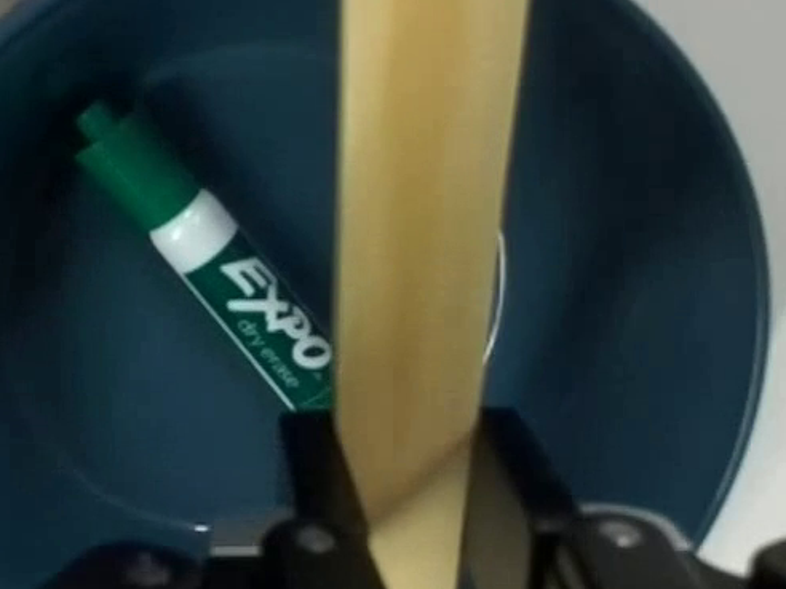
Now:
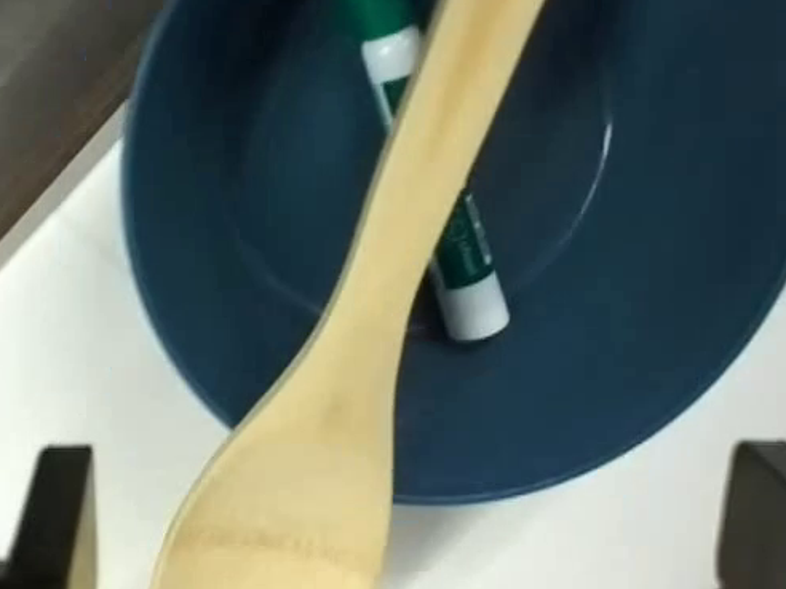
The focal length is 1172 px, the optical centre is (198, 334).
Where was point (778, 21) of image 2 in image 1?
[644, 87]
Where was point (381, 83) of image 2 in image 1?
[186, 273]
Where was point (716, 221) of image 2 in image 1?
[658, 306]
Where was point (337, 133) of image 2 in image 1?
[168, 327]
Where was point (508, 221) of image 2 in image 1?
hidden
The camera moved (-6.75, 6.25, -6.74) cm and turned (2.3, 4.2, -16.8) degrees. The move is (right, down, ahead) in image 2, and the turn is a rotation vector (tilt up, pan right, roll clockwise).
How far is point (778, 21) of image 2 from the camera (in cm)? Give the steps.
Same point in image 1: (644, 87)
Lens distortion: small
Corrected for the turn = (644, 87) rotated by (-2.3, -4.2, 16.8) degrees = (591, 263)
Shift in y = 263 − 21 = 242 px
Pixels from centre = 263 − 334 = -71 px
Depth = (focal length × move down − pixels from centre × move ahead) / shift = (1172 × 6.25 − (-71) × (-6.74)) / 242 = (7325 − 478.54) / 242 = 6846.46 / 242 = 28.3 cm
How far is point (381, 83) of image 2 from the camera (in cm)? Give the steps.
Same point in image 1: (186, 273)
Lens distortion: small
Corrected for the turn = (186, 273) rotated by (-2.3, -4.2, 16.8) degrees = (113, 306)
Shift in x = 113 − 381 = -268 px
Pixels from centre = 113 − 198 = -85 px
Depth = (focal length × move right − pixels from centre × move ahead) / shift = (1172 × (-6.75) − (-85) × (-6.74)) / (-268) = (-7911 − 572.9) / (-268) = -8483.9 / (-268) = 31.7 cm
